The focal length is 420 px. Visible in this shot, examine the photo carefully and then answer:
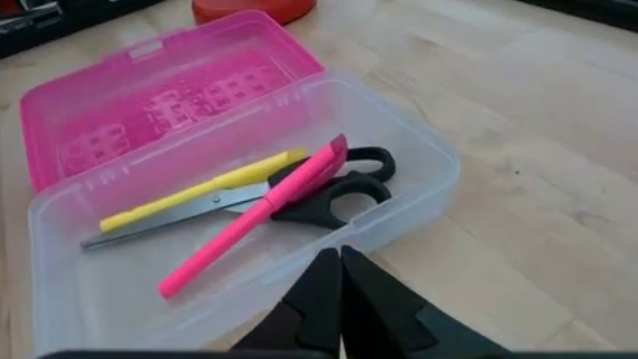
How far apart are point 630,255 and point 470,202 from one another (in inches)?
3.01

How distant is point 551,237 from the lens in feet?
0.71

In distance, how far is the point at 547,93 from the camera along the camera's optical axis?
1.008ft

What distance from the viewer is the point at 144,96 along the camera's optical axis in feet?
1.18

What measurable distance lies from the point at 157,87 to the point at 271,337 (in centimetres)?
35.1

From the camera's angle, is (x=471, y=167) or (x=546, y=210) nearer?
(x=546, y=210)

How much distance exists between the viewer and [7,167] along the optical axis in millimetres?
328

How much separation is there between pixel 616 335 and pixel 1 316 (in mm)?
303

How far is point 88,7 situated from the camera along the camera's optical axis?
21.13 inches

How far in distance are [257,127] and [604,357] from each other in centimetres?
27.1

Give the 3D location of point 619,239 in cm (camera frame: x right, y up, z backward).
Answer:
(14.8, -3.0, -21.3)

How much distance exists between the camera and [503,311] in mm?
192

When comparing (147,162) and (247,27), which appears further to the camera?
(247,27)

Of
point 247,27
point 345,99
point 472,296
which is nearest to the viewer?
point 472,296

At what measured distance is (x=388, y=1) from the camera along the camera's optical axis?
0.46 meters

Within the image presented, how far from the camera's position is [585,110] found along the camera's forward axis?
0.29m

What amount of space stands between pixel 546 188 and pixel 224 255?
18.5cm

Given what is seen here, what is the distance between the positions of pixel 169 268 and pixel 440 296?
14.3 cm

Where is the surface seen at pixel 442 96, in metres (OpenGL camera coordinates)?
(0.092, 0.062, -0.321)

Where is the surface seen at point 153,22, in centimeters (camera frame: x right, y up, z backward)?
(-20.7, 19.6, -51.9)

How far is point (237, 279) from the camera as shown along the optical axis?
0.22 m

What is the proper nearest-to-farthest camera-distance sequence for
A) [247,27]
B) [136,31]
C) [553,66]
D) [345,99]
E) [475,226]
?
[475,226]
[345,99]
[553,66]
[247,27]
[136,31]
